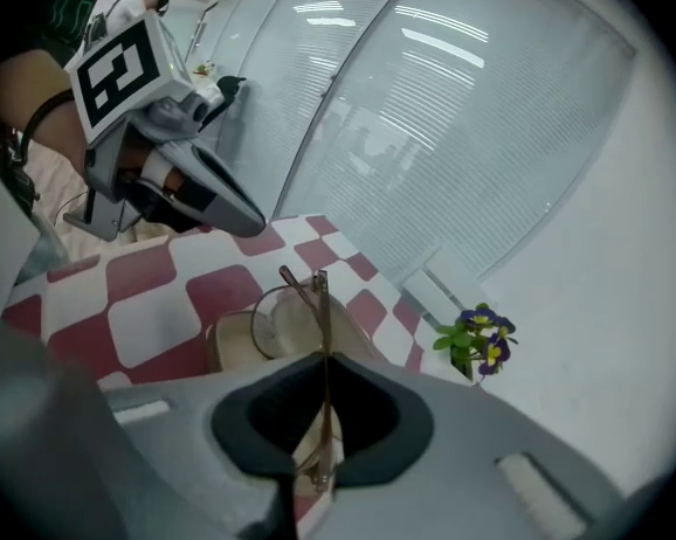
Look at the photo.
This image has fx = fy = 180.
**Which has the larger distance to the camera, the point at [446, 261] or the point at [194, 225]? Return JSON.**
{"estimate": "point at [446, 261]"}

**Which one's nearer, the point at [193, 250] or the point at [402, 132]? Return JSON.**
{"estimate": "point at [193, 250]"}

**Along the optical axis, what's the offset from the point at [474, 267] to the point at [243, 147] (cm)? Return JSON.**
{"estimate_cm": 50.9}

